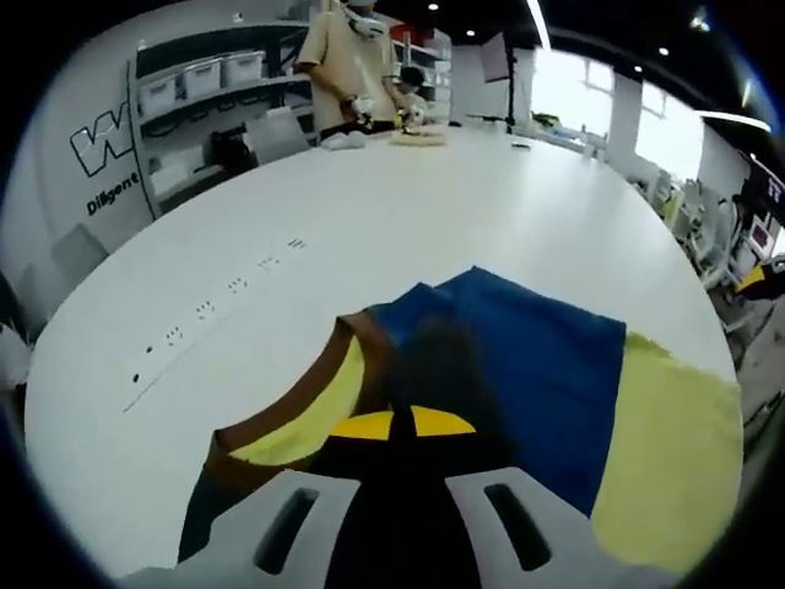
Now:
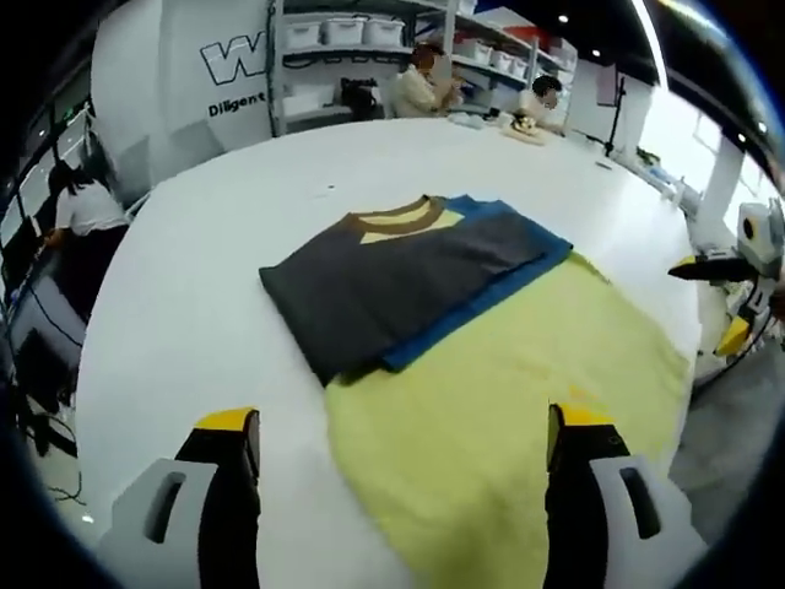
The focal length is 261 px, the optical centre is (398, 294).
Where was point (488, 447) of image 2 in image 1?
out of view
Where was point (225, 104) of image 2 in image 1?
[101, 197]
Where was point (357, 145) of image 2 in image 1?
[193, 237]
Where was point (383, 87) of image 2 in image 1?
[253, 131]
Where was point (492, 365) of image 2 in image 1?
out of view
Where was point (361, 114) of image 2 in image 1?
[234, 169]
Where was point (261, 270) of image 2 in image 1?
out of view
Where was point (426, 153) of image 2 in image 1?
[284, 221]
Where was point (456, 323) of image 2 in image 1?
out of view
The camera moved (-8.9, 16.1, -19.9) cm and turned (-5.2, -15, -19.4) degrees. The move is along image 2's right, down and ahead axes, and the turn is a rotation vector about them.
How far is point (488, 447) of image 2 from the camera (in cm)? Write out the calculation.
In image 1: out of view, so can't triangulate
Depth by eye ≈ 14.4 cm
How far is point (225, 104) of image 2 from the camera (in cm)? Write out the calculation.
In image 1: (101, 197)
Lens distortion: too large to triangulate
Depth by eye ≈ 141.6 cm
